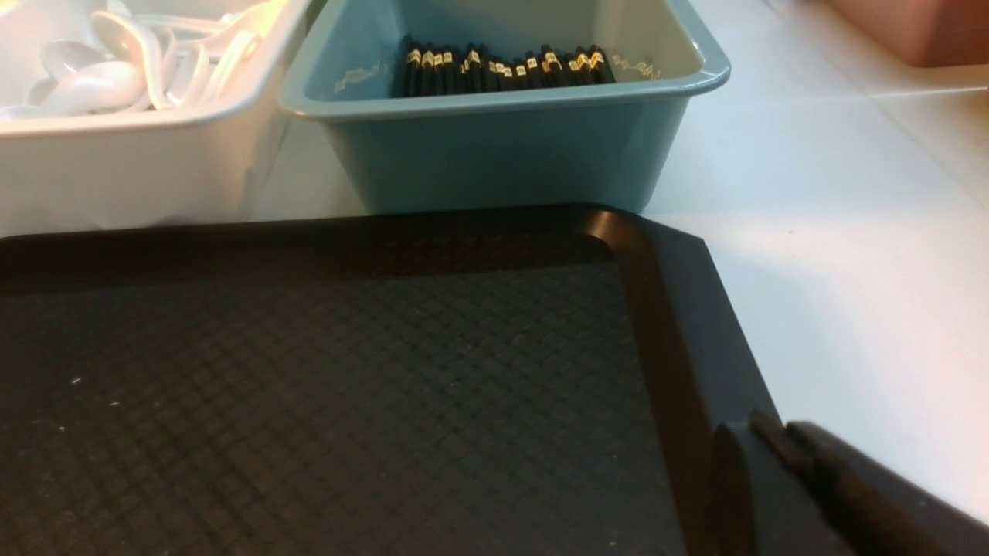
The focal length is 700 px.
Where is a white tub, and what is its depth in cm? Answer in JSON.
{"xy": [131, 170], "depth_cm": 38.3}
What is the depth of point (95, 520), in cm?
27.1
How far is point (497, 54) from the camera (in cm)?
59.7
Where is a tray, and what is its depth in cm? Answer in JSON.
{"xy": [309, 385], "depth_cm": 31.9}
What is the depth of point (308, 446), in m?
0.293
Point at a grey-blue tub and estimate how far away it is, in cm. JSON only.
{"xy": [501, 154], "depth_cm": 37.9}
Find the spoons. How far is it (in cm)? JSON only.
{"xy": [116, 65], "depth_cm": 46.8}
